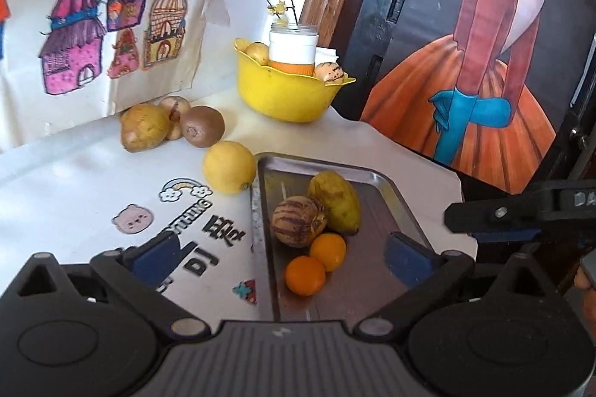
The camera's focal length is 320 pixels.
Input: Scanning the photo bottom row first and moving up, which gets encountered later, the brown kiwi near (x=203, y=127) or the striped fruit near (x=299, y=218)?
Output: the brown kiwi
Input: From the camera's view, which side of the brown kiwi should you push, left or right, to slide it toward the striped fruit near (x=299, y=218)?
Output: left
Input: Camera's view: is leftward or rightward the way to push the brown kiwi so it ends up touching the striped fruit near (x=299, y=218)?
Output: rightward
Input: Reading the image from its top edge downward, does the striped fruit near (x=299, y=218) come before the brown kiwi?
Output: no
